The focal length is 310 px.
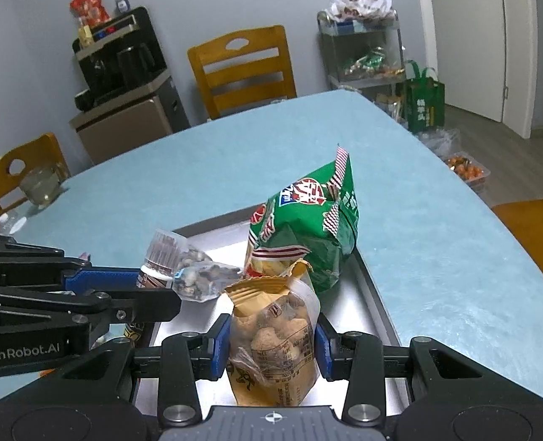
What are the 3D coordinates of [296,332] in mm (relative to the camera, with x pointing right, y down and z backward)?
(9, 42, -112)

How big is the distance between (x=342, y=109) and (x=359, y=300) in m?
0.451

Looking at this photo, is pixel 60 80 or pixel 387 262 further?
pixel 60 80

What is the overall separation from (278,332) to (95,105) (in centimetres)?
143.0

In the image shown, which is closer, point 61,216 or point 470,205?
point 470,205

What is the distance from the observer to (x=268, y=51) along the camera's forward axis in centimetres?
135.1

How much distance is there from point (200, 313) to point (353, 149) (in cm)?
32.1

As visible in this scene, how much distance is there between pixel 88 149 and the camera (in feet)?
3.963

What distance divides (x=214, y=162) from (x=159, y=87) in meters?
0.910

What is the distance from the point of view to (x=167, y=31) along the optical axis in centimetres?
128.3

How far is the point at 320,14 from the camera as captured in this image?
1.206m

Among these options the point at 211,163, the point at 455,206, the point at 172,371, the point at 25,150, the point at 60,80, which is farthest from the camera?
the point at 60,80

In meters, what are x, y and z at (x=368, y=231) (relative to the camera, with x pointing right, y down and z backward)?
(0.100, 0.011, -0.313)

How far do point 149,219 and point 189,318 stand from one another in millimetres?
218

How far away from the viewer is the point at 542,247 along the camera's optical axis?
1.971ft

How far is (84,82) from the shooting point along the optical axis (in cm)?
136.6

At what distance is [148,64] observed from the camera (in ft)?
4.089

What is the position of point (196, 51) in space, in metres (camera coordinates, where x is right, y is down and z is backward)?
(-0.335, -0.772, -1.246)

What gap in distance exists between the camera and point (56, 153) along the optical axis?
0.701 metres

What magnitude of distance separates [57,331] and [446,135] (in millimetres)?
1882

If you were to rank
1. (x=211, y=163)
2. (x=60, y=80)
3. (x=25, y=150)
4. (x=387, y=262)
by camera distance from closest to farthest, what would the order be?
(x=387, y=262), (x=211, y=163), (x=25, y=150), (x=60, y=80)

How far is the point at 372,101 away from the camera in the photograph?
1.490 m

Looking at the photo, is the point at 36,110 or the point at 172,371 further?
the point at 36,110
